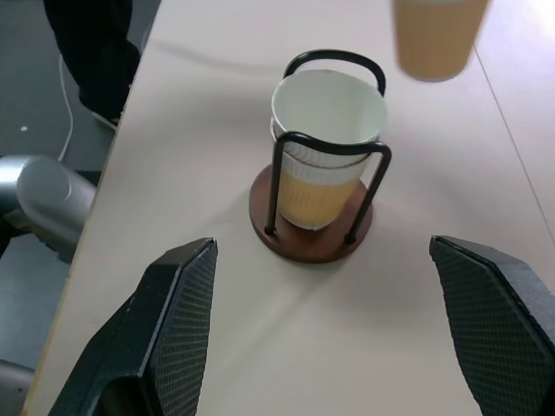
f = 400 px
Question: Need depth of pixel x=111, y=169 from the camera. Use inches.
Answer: about 14.0 in

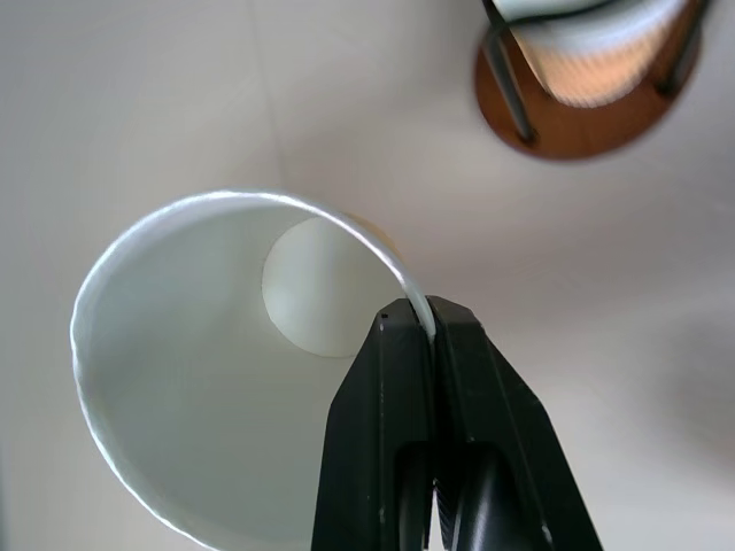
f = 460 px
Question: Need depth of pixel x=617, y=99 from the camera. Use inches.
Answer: about 8.2 in

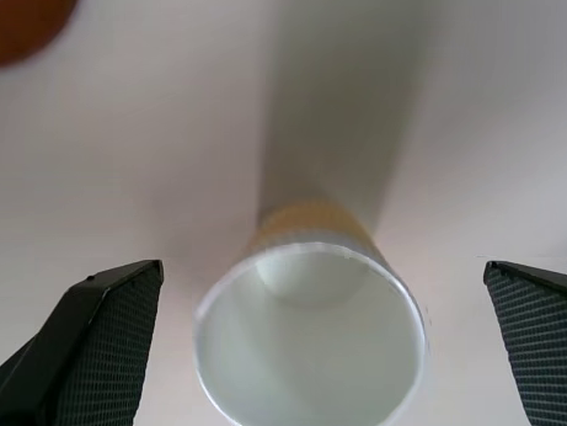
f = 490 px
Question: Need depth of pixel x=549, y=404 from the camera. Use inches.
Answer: about 3.2 in

